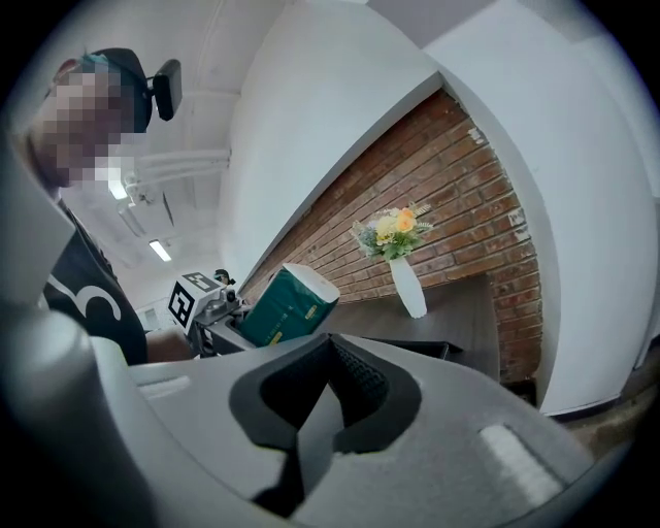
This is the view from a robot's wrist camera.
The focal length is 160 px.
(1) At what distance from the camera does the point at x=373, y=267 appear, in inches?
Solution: It's 31.5 inches away.
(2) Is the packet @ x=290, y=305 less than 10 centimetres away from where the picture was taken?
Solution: No
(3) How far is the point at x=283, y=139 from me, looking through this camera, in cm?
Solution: Roughly 80.5 centimetres from the viewpoint.
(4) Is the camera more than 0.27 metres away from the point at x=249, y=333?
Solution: No
